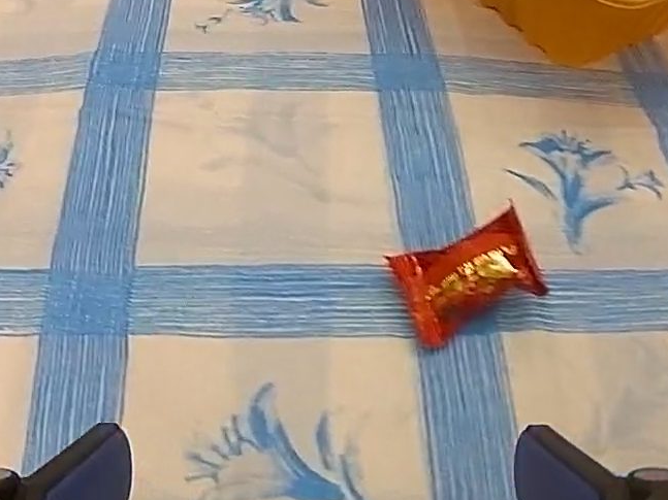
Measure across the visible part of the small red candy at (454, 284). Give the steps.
Physical size ≈ 4.4 cm
Edges: (407, 304), (531, 253)
Size in the image = √((531 - 407)² + (304 - 253)²) = 134 px
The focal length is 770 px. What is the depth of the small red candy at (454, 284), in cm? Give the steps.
Distance from the camera = focal length × physical size / size in the image = 770 × 4.4 / 134 = 25.3 cm
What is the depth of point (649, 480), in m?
0.095
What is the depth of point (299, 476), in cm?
21.3
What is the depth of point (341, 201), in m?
0.274
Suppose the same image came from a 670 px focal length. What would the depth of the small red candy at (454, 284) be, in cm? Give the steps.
Distance from the camera = focal length × physical size / size in the image = 670 × 4.4 / 134 = 22.0 cm
